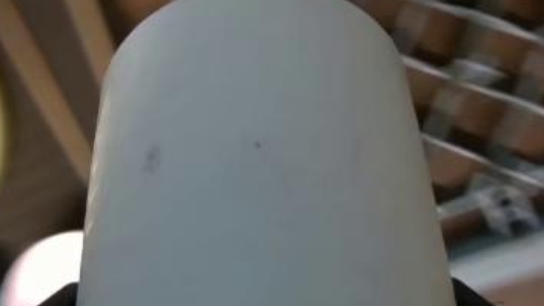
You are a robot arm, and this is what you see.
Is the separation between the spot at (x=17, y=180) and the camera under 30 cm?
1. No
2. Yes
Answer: 1
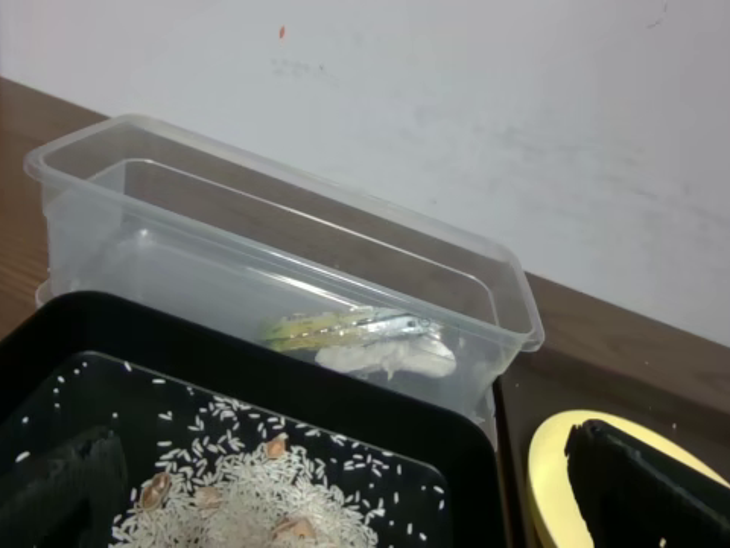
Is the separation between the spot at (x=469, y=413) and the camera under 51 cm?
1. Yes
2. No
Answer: 1
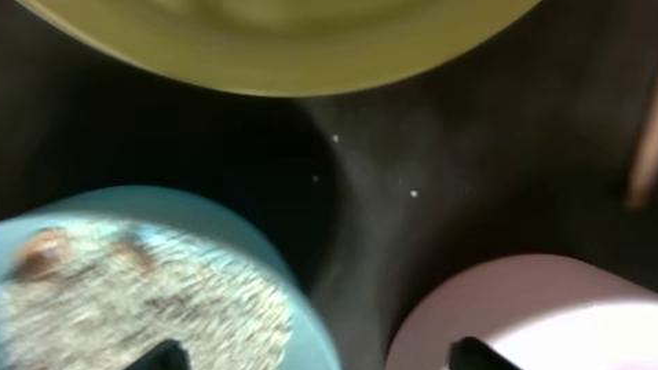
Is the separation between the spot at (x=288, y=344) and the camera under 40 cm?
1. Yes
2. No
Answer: 1
